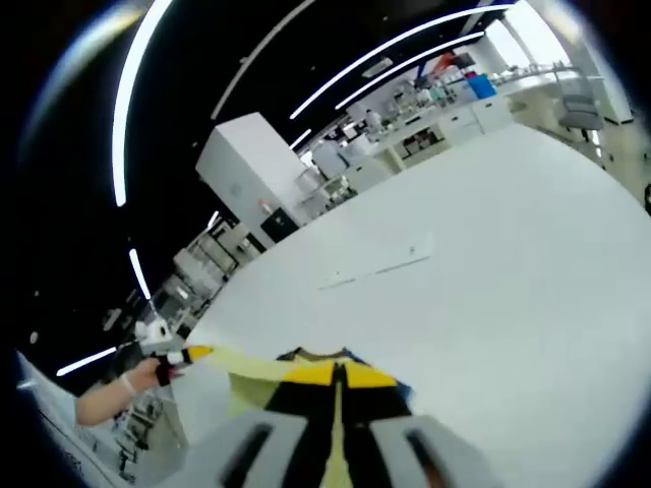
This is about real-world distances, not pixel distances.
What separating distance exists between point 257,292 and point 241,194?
8.576 ft

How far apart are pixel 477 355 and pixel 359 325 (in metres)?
0.20

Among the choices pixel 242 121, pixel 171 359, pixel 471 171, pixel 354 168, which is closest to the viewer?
pixel 171 359

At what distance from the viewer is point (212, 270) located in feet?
18.26

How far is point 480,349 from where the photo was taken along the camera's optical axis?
18.1 cm

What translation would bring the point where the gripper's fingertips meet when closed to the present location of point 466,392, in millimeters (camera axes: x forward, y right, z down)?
(28, 121, 78)

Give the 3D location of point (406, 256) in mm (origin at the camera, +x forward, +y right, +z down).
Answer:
(401, 138, -9)

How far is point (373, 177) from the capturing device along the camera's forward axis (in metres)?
2.23

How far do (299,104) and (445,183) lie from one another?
5339 mm

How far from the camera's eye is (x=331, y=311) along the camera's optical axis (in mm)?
431

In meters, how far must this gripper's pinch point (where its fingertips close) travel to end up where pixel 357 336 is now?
0.21

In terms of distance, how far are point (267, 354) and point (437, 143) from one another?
4729mm

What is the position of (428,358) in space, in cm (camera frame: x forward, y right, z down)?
(22.0, 11.1, 11.7)

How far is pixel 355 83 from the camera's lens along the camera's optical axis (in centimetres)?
479.6

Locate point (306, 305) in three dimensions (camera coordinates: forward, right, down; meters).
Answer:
(0.516, -0.071, 0.109)

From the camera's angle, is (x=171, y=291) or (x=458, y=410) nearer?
(x=458, y=410)

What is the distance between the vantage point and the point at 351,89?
4986 mm

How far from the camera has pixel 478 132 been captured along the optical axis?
142.3cm

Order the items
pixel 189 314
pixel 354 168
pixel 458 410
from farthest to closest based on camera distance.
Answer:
1. pixel 189 314
2. pixel 354 168
3. pixel 458 410

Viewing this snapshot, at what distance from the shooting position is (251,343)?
0.55m

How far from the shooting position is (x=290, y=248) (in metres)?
1.06

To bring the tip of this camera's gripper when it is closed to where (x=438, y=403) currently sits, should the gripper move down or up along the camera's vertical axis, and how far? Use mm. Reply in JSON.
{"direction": "down", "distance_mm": 93}

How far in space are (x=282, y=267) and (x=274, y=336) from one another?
0.44 metres

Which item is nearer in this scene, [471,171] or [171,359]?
[171,359]

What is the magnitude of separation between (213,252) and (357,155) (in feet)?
17.73

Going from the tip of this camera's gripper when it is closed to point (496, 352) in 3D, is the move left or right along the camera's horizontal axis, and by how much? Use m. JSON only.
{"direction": "right", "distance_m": 0.159}

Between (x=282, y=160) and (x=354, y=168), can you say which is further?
(x=282, y=160)
